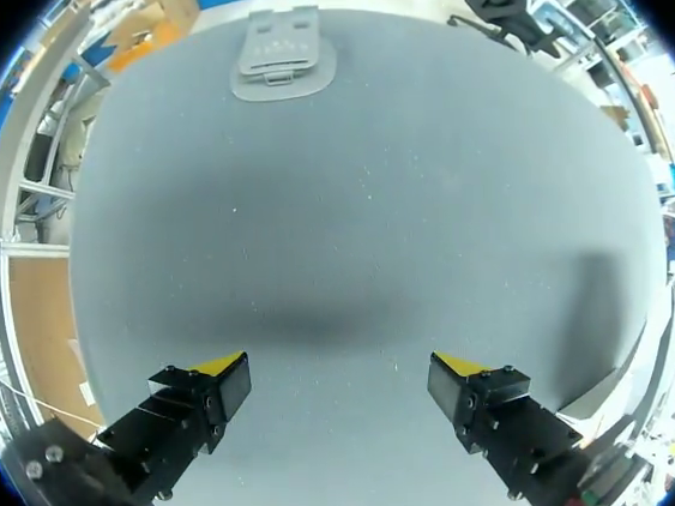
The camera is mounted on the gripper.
- Estimate how far from the lens the spot at pixel [172, 127] is.
[a] 0.224 m [b] 0.155 m
- b
- Need depth of the spot at pixel [300, 118] from the camera.
[a] 0.080 m [b] 0.160 m [c] 0.641 m [d] 0.320 m
- b
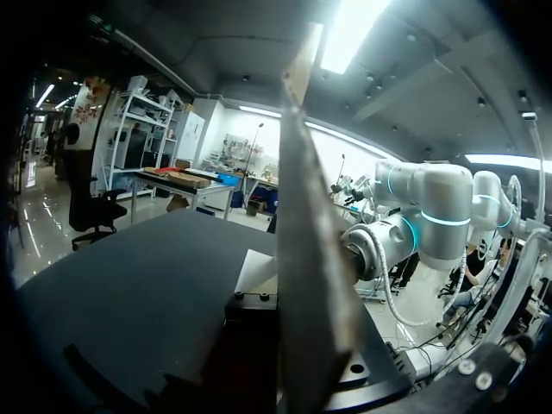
- Estimate how far from the lens the spot at pixel [429, 155] is.
[a] 4.006 m [b] 2.511 m [c] 1.574 m
- a
- Need depth of the spot at pixel [164, 301] from the camera.
[a] 0.418 m [b] 0.238 m
- b
